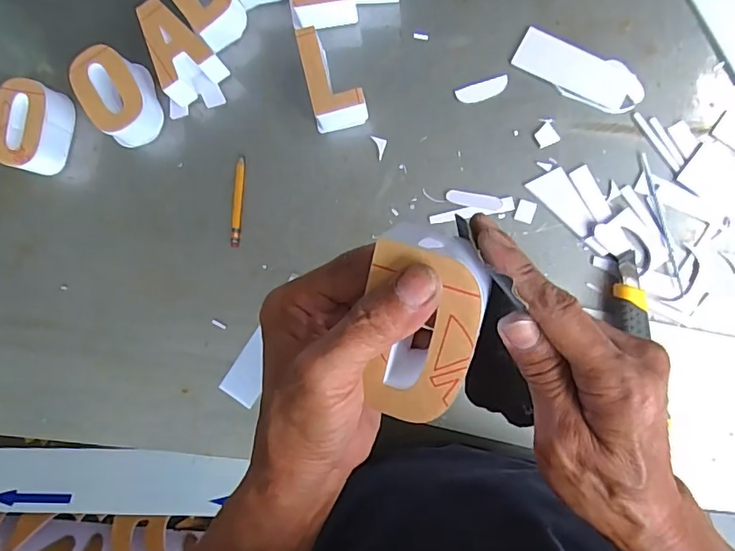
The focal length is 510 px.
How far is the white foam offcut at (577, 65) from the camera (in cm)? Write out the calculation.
Edges: (516, 48), (643, 99)
True span across the line of sight ≈ 12.9 cm
Span in the image = √((643 − 516)² + (99 − 48)²) = 137 px
Distance from the camera = focal length × true span / span in the image = 510 × 12.9 / 137 = 48.0 cm
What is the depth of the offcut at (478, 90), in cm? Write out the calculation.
Edges: (456, 98), (507, 82)
True span across the line of sight ≈ 5.2 cm
Span in the image = √((507 − 456)² + (98 − 82)²) = 53 px
Distance from the camera = focal length × true span / span in the image = 510 × 5.2 / 53 = 50.0 cm
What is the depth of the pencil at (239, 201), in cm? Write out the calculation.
Edges: (241, 156), (234, 246)
True span across the line of sight ≈ 9.1 cm
Span in the image = √((241 − 234)² + (246 − 156)²) = 90 px
Distance from the camera = focal length × true span / span in the image = 510 × 9.1 / 90 = 51.6 cm
